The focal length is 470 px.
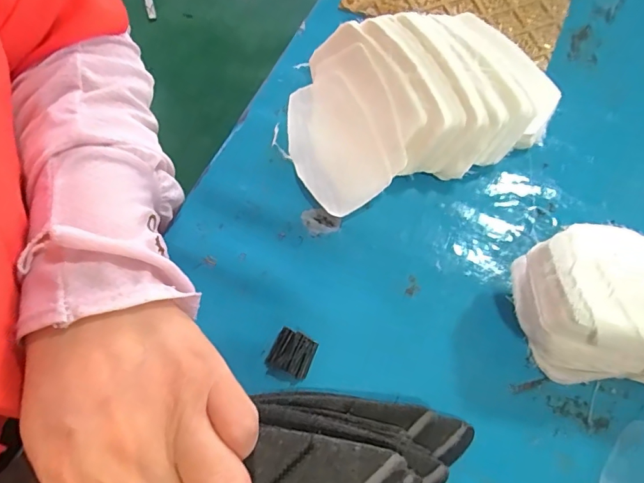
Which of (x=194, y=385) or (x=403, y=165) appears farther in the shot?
(x=403, y=165)

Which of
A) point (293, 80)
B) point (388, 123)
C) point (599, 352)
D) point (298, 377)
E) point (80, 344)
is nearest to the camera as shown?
point (80, 344)

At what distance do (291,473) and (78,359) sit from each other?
0.340 ft

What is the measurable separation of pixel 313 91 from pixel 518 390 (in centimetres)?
21.7

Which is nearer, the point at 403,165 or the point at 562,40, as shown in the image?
the point at 403,165

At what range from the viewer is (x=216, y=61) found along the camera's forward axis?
4.014 feet

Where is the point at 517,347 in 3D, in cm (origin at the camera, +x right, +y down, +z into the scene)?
(10.6, 5.8, 26.1)

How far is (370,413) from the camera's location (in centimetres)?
23.3

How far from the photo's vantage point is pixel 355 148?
29.0 cm

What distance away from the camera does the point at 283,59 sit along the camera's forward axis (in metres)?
0.322

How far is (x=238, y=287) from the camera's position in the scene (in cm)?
26.7

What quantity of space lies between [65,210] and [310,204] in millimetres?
136

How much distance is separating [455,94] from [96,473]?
248 mm

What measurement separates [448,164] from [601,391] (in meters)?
0.145

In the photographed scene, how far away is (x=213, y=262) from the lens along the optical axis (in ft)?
0.894

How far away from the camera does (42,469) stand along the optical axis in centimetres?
16.5

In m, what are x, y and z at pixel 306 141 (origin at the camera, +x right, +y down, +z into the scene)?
(-0.011, -0.065, 0.301)

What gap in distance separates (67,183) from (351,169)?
156 mm

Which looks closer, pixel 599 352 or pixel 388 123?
pixel 599 352

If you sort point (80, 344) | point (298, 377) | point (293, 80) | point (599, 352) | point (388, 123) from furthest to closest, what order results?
point (293, 80), point (388, 123), point (298, 377), point (599, 352), point (80, 344)

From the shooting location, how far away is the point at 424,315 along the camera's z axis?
0.869 ft

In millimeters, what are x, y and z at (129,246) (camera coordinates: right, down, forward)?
(-84, 2, 199)

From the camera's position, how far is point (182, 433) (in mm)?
173
